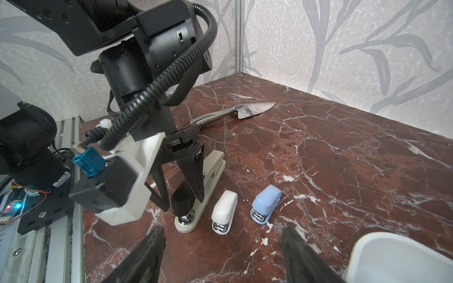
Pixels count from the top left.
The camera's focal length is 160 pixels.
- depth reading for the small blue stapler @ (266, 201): 9 inches
